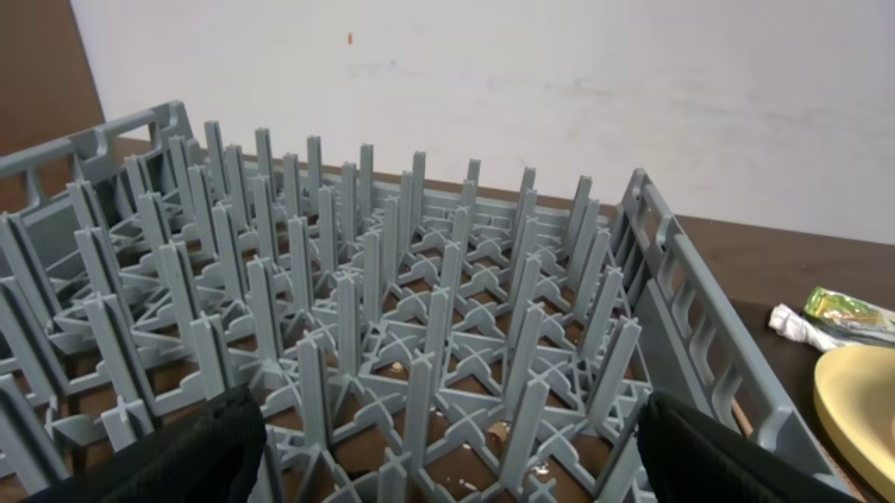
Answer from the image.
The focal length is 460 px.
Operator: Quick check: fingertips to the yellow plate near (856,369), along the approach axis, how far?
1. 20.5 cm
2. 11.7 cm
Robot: 1
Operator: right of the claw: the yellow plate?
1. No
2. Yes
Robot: 2
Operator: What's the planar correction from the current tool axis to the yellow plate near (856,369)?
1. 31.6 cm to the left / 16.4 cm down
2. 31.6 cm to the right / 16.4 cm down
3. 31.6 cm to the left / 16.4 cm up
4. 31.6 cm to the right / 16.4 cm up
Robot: 2
